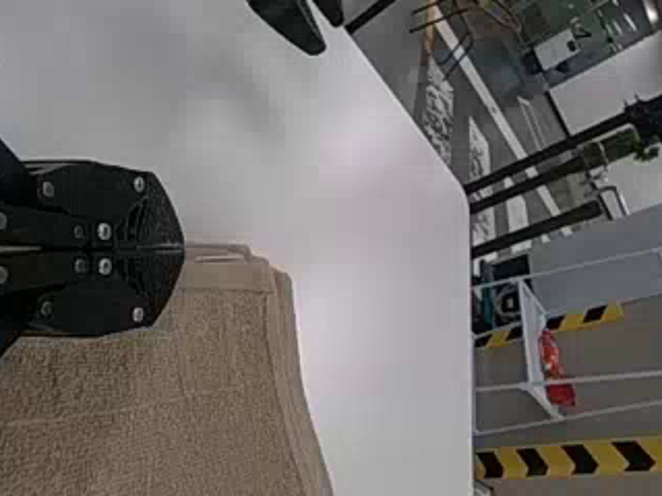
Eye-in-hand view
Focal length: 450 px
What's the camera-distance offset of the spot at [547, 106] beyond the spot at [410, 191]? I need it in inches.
About 198.3 inches further away.

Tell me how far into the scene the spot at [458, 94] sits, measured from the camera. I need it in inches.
The depth is 154.1 inches.

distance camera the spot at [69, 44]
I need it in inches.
Depth: 10.9 inches.

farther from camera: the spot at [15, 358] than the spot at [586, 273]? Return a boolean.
false

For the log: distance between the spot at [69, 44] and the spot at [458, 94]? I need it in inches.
It comes to 159.3 inches.

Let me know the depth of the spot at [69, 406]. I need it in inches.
Roughly 7.8 inches.

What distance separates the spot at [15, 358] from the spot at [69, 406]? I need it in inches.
approx 1.2 inches

